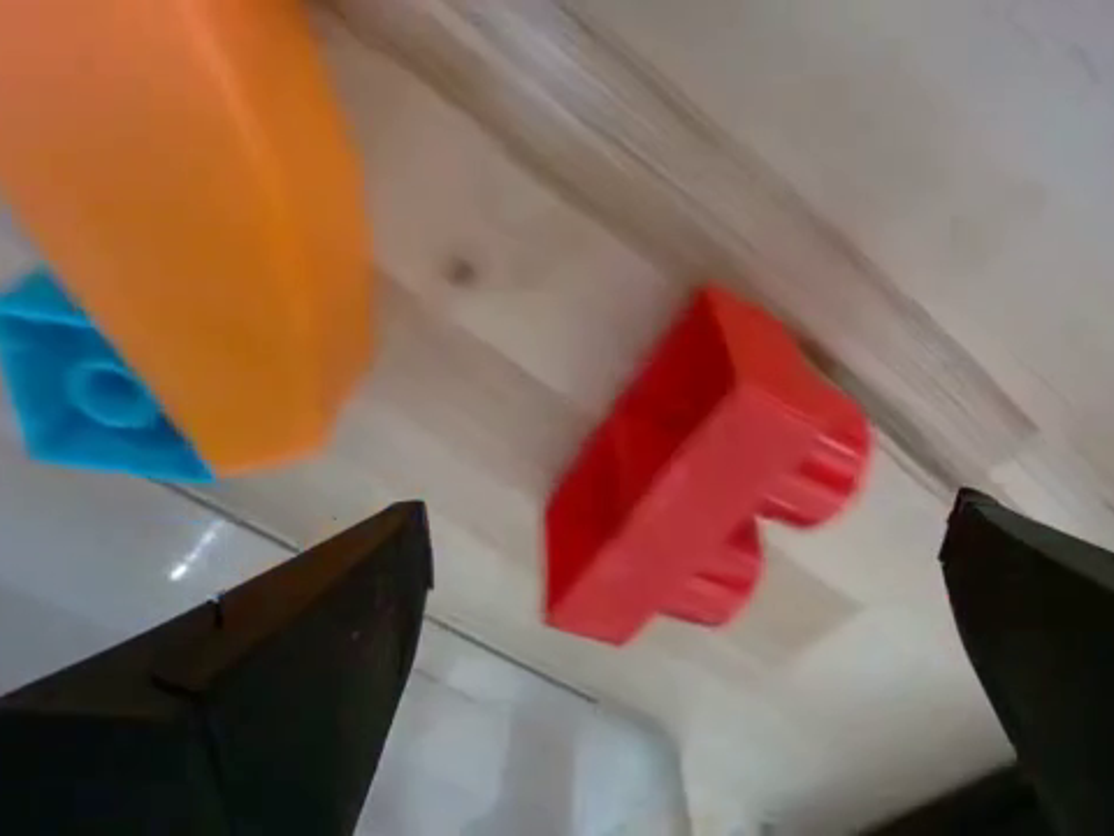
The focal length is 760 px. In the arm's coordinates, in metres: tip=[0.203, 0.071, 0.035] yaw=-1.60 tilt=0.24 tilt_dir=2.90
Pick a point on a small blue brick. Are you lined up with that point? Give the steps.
Small blue brick: pixel (93, 426)
Going straight down, the gripper lands at: (700, 476)
Gap right in the image ≈ -0.106 m
Gap up in the image ≈ 0.000 m
Image right, in the arm's axes = (cos(yaw), sin(yaw)) = (cos(-1.60), sin(-1.60)) = (-0.029, -1.000)
Image up, in the arm's axes = (-sin(yaw), cos(yaw)) = (1.000, -0.029)
Move = gap right * image right + gap up * image up = -0.106 * (-0.029, -1.000) + 0.000 * (1.000, -0.029) = (0.003, 0.106) m
Target = tip + move = (0.203, 0.071) + (0.003, 0.106) = (0.206, 0.177) m
Length of the move = sqrt(0.003^2 + 0.106^2) = 0.106 m
Lined up (within 0.02 m)? 0.106 >= 0.02, so no
